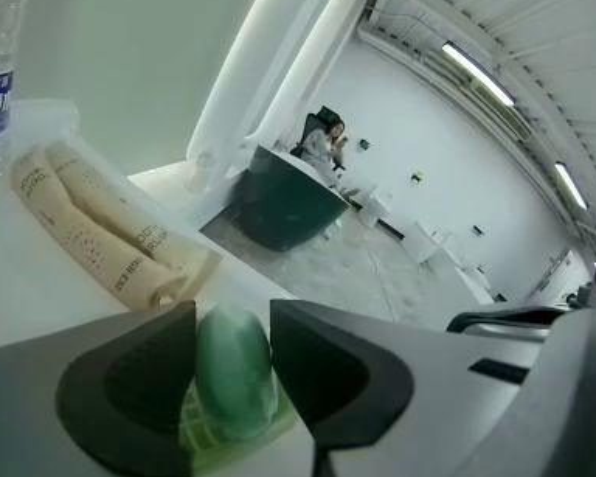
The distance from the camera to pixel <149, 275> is 137 mm.
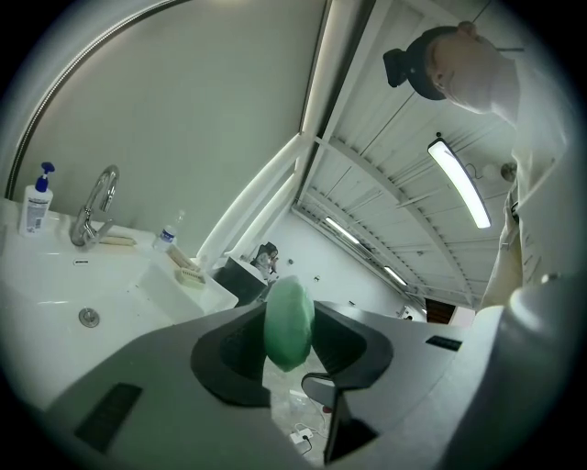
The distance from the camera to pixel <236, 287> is 1764 mm.
